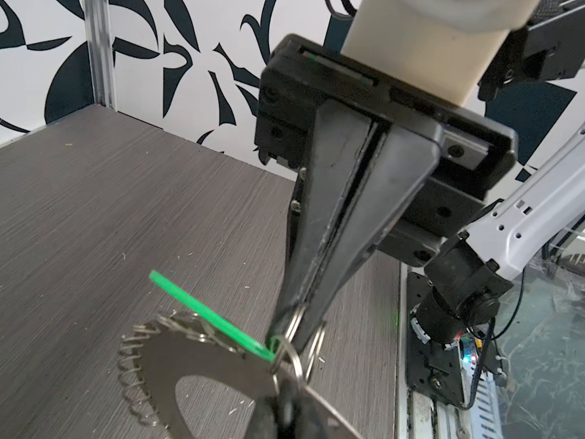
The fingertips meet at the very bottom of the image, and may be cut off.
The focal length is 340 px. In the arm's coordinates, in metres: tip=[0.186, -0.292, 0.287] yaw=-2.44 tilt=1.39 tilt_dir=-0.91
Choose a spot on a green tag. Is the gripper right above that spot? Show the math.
Green tag: at (238, 337)
Spot straight below the gripper: below the picture
Error right in the picture: about -0.014 m
Error up in the picture: about 0.016 m
Picture right, in the arm's axes = (cos(yaw), sin(yaw)) = (cos(-2.44), sin(-2.44)) = (-0.764, -0.645)
Picture up, in the arm's axes = (-sin(yaw), cos(yaw)) = (0.645, -0.764)
Move = error right * picture right + error up * picture up = -0.014 * (-0.764, -0.645) + 0.016 * (0.645, -0.764) = (0.021, -0.003) m
Target = tip + move = (0.186, -0.292) + (0.021, -0.003) = (0.207, -0.295) m
Distance to move = sqrt(0.021^2 + (-0.003)^2) = 0.021 m
Lined up (within 0.02 m)? 0.021 >= 0.02, so no
